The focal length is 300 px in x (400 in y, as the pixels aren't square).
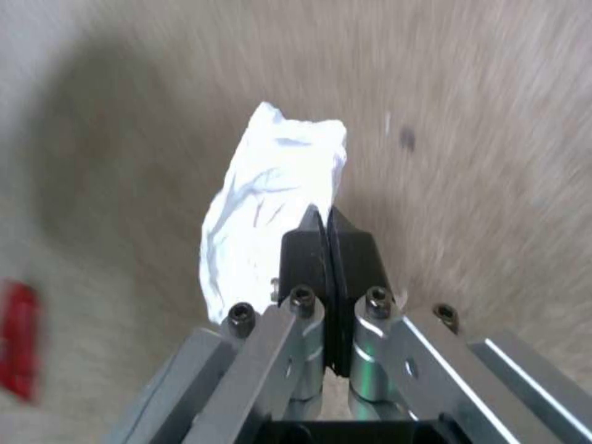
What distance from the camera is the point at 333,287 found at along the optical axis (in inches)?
4.17

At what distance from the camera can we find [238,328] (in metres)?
0.09

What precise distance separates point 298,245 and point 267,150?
48 millimetres

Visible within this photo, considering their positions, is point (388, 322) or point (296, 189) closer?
point (388, 322)

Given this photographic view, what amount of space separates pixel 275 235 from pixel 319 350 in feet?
0.20

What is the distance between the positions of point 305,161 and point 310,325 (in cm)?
7.3

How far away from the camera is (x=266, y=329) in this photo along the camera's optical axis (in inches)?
3.08

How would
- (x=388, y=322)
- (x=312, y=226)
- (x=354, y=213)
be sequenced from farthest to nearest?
1. (x=354, y=213)
2. (x=312, y=226)
3. (x=388, y=322)

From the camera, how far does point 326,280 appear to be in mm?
105

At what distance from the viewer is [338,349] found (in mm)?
103

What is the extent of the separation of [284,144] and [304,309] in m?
0.08

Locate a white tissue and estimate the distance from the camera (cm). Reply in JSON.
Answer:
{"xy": [264, 184], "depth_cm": 14.9}

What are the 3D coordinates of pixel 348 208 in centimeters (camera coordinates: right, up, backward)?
(3.4, 0.7, -20.1)

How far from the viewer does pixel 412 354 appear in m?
0.08

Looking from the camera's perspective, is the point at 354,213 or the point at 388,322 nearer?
the point at 388,322

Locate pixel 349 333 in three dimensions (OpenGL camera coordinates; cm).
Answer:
(1.7, -2.8, -10.0)

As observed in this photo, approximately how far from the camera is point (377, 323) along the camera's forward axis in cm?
8.8

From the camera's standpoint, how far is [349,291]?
3.90 inches
